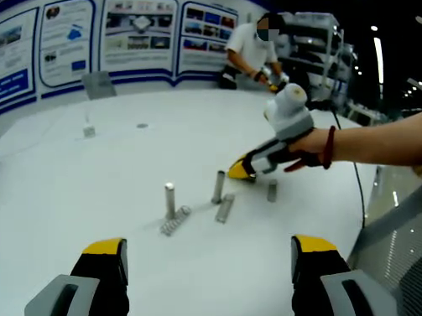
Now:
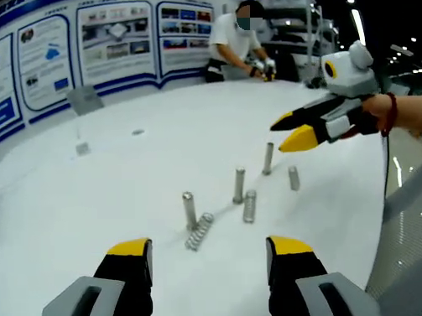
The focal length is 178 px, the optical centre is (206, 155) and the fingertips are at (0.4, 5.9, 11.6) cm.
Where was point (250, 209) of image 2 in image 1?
[225, 210]
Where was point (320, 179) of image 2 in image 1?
[297, 196]
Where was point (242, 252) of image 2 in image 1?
[213, 247]
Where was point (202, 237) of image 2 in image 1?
[177, 226]
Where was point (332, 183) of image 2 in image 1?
[308, 202]
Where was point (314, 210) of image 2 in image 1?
[286, 222]
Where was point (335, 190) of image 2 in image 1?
[309, 208]
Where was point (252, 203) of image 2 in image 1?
[228, 205]
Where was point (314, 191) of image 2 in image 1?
[289, 205]
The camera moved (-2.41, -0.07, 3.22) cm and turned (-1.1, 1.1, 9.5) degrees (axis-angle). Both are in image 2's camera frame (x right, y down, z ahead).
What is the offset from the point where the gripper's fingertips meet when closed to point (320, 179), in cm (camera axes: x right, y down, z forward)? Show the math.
In image 1: (297, 196)
Lens distortion: too large to triangulate
Depth by eye ~ 27.6 cm
Right of the camera ~ 21.0 cm
Down from the camera ~ 4.4 cm
Offset = (right, down, depth) - fingertips = (21.0, 4.4, 27.6) - (0.4, 5.9, 11.6) = (20.6, -1.5, 16.0) cm
If I closed now, would that point be between the fingertips? no
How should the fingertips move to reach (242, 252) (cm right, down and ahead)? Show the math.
In image 1: (213, 247)
Lens distortion: too large to triangulate
Depth by eye ~ 17.9 cm
Right of the camera ~ 4.2 cm
Down from the camera ~ 11.1 cm
Offset = (right, down, depth) - fingertips = (4.2, 11.1, 17.9) - (0.4, 5.9, 11.6) = (3.8, 5.2, 6.3) cm
If I closed now, would that point be between the fingertips? no
